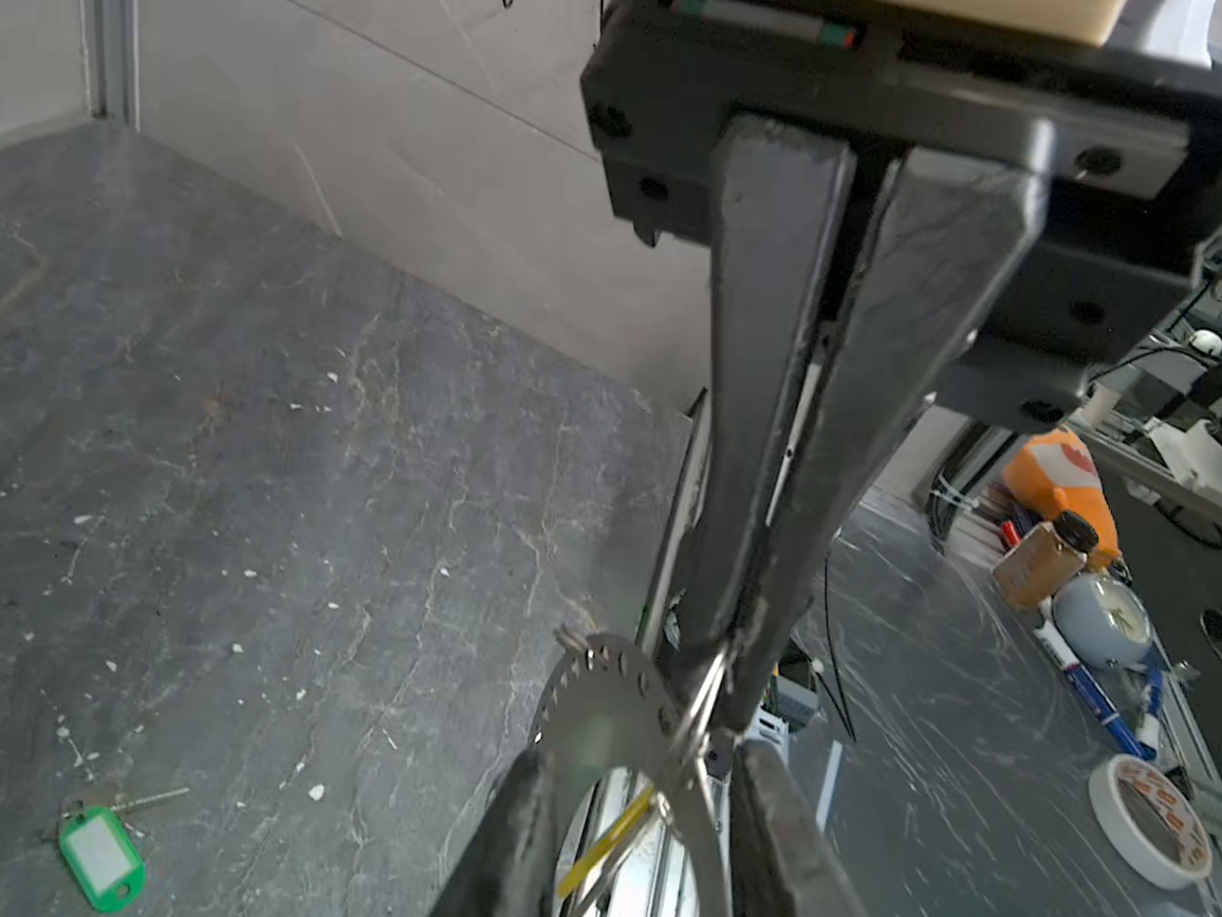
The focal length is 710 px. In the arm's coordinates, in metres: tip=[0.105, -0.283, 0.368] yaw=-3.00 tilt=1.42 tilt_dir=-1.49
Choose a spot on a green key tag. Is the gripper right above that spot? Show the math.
Green key tag: at (107, 863)
Going straight down, the gripper lands at: (639, 793)
Offset right in the image ≈ -0.144 m
Offset up in the image ≈ 0.105 m, ignoring height (the point only appears below the landing spot because of the viewpoint)
Image right, in the arm's axes = (cos(yaw), sin(yaw)) = (cos(-3.00), sin(-3.00)) = (-0.990, -0.141)
Image up, in the arm's axes = (-sin(yaw), cos(yaw)) = (0.141, -0.990)
Move = offset right × image right + offset up × image up = -0.144 × (-0.990, -0.141) + 0.105 × (0.141, -0.990) = (0.157, -0.084) m
New position = tip + move = (0.105, -0.283) + (0.157, -0.084) = (0.262, -0.367) m
Distance to move = √(0.157² + (-0.084)²) = 0.178 m
Lined up (within 0.02 m)? 0.178 ≥ 0.02, so no
